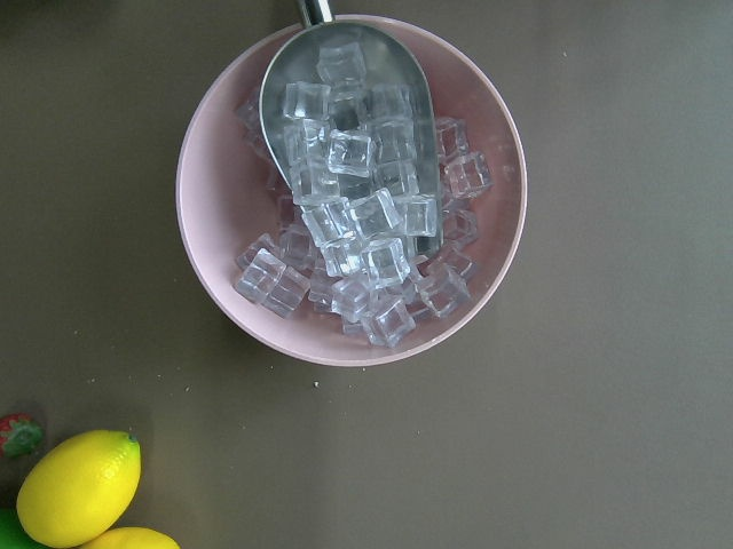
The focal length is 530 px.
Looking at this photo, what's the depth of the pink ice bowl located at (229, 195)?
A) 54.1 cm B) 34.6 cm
B) 34.6 cm

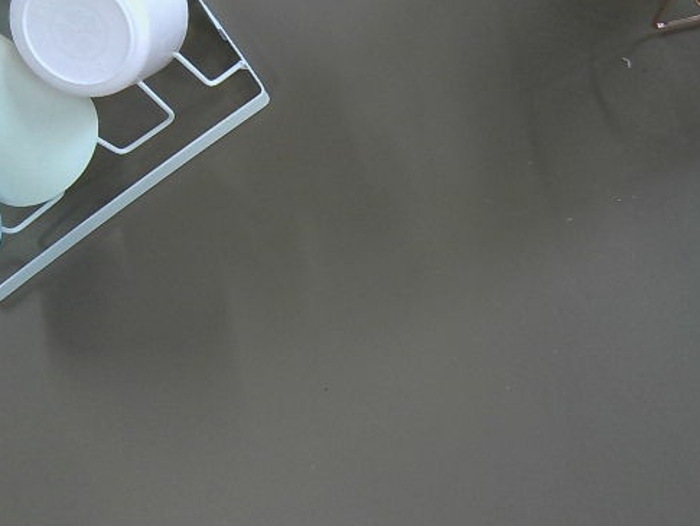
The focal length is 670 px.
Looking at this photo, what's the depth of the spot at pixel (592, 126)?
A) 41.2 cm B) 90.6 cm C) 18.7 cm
A) 41.2 cm

